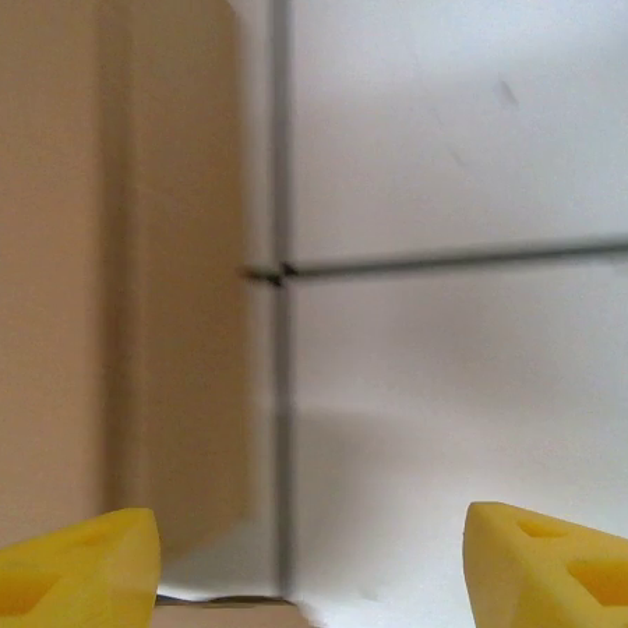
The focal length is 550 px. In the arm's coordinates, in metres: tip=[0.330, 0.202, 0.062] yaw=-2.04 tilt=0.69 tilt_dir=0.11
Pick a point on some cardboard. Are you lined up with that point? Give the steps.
Cardboard: pixel (50, 320)
Spot straight below the gripper: (396, 482)
Error right in the picture ≈ -0.062 m
Error up in the picture ≈ 0.040 m
Picture right, in the arm's axes = (cos(yaw), sin(yaw)) = (cos(-2.04), sin(-2.04)) = (-0.452, -0.892)
Picture up, in the arm's axes = (-sin(yaw), cos(yaw)) = (0.892, -0.452)
Move = error right * picture right + error up * picture up = -0.062 * (-0.452, -0.892) + 0.040 * (0.892, -0.452) = (0.064, 0.037) m
New position = tip + move = (0.330, 0.202) + (0.064, 0.037) = (0.394, 0.239) m
Distance to move = sqrt(0.064^2 + 0.037^2) = 0.074 m
Lined up (within 0.02 m)? 0.074 >= 0.02, so no
